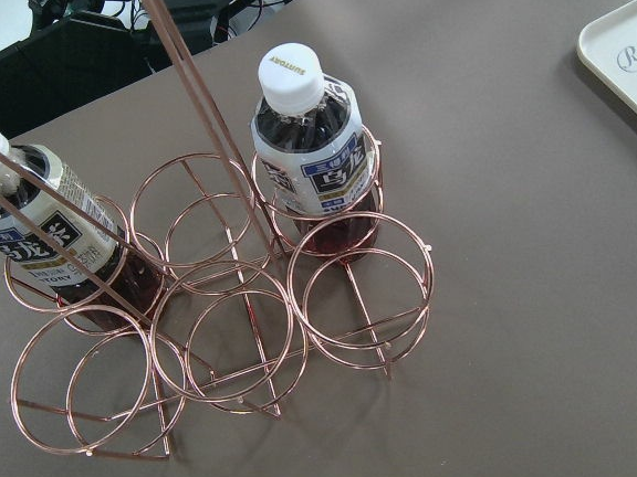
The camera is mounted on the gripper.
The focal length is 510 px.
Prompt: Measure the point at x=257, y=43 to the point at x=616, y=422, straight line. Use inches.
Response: approx. 18.7 in

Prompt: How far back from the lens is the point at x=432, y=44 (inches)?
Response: approx. 20.5 in

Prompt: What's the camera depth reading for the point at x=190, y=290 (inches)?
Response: approx. 17.2 in

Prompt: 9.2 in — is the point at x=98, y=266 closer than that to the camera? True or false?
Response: false

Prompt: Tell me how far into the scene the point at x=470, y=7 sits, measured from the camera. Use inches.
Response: approx. 21.0 in

